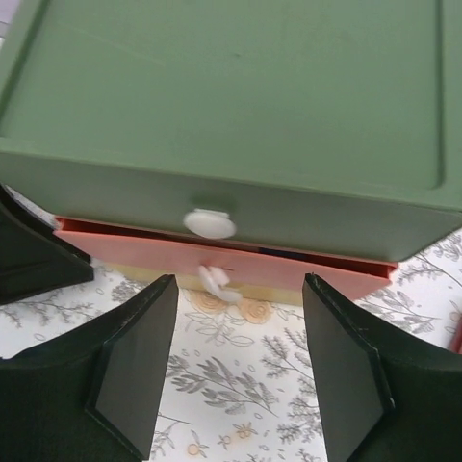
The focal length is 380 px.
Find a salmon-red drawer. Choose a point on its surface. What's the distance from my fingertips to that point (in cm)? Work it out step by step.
Where the fingertips would meet: pixel (239, 284), depth ≈ 14.9 cm
Salmon-red drawer: pixel (123, 247), depth ≈ 21.7 cm
Ahead = object depth − fingertip depth = 21.7 − 14.9 = 6.8 cm
Right of the fingertips ≈ -6.7 cm
Down from the fingertips ≈ -1.2 cm
Distance = √(ahead² + right² + down²) = √(6.8² + (-6.7)² + (-1.2)²) = 9.6 cm
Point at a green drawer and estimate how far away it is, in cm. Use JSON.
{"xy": [307, 119], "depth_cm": 13.7}
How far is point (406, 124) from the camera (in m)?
0.13
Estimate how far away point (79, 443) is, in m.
0.07
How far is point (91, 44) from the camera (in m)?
0.15
